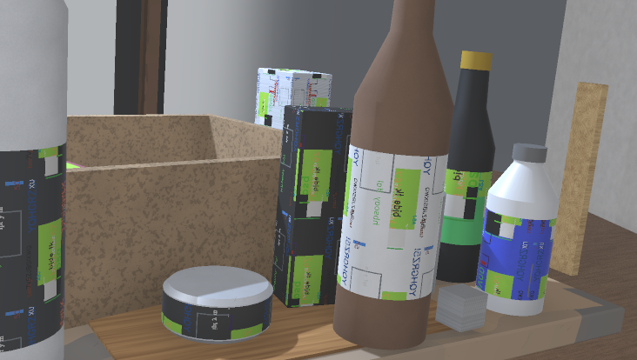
The can at (217, 304) from the block at (461, 307), distance?
[A] 203 mm
[B] 105 mm
A
Quick one: depth of the point at (320, 236)?
[A] 2725 mm
[B] 286 mm
[C] 1285 mm
[D] 606 mm
D
So how far away from us is the bottle at (519, 235) in this picture?
[A] 442 mm
[B] 629 mm
B
Need depth of the block at (461, 307) from the camera.
[A] 583 mm
[B] 288 mm
[C] 142 mm
A
Is the point at (335, 182) out past 1000 mm from the camera?
[A] No
[B] Yes
A
What's the camera's distance to the can at (217, 304)?
[A] 254 mm
[B] 125 mm
[C] 517 mm
C
Please tell me the depth of the point at (175, 259) as seen from the camera.
[A] 594 mm
[B] 172 mm
[C] 93 mm
[D] 320 mm
A
